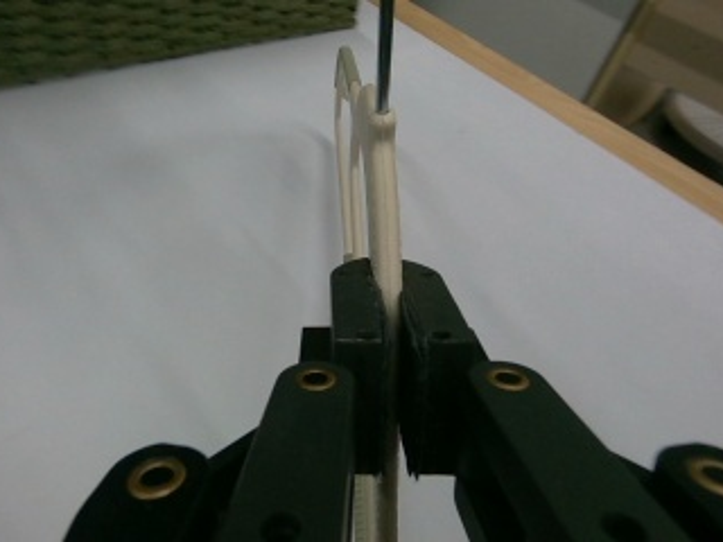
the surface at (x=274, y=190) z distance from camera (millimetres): 297
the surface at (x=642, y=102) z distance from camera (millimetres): 1693
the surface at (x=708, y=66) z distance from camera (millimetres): 1206
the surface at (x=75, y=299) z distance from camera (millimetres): 222
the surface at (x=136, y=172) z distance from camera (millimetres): 286
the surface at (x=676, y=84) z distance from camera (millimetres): 1267
